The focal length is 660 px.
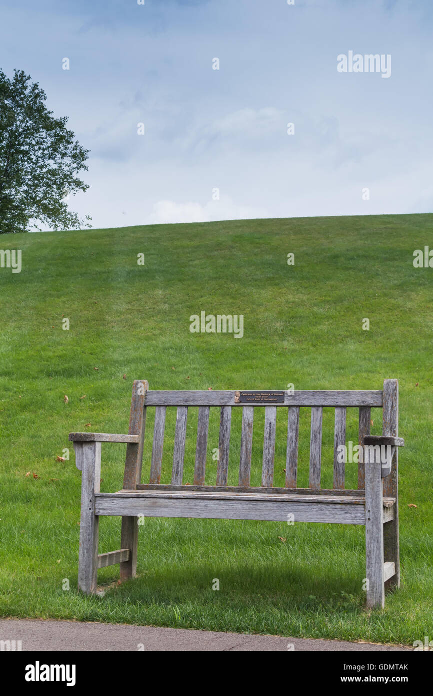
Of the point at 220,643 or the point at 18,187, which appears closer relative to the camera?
the point at 220,643

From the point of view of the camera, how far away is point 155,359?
1093 cm

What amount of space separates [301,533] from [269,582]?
3.66 feet

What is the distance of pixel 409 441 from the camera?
7352mm

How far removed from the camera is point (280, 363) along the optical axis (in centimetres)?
1043

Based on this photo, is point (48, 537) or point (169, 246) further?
point (169, 246)

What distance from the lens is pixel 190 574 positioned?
4.62 meters

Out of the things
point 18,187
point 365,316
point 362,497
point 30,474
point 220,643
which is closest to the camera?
point 220,643

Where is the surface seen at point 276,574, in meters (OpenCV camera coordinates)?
(0.41, 1.55, 4.51)

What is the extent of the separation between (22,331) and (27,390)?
3.55 meters

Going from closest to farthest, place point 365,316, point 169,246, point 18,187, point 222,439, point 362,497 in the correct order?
1. point 362,497
2. point 222,439
3. point 365,316
4. point 169,246
5. point 18,187

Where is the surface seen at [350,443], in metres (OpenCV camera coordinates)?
(1.16, 0.82, 5.69)

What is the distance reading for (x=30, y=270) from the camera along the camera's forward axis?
62.8 feet

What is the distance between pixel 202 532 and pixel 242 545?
40 centimetres

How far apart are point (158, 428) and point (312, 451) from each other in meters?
1.21

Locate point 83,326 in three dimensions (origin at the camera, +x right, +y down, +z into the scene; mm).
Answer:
(-2704, -441, 13367)

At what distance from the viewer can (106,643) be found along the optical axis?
3.42 meters

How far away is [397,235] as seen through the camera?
22.7 m

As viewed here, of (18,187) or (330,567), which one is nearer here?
(330,567)

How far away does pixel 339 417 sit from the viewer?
4715mm

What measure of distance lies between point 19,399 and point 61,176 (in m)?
30.1

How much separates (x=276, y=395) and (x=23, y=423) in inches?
190

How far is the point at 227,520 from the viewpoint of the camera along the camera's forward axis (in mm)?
5840
